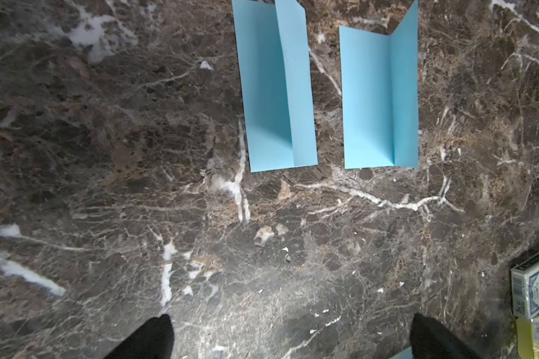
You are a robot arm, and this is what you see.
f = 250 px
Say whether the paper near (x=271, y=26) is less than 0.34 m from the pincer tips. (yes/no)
Yes

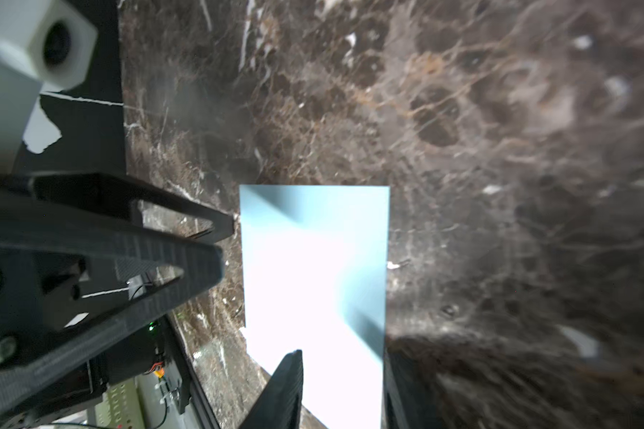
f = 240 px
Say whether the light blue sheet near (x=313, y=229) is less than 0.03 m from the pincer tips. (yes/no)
No

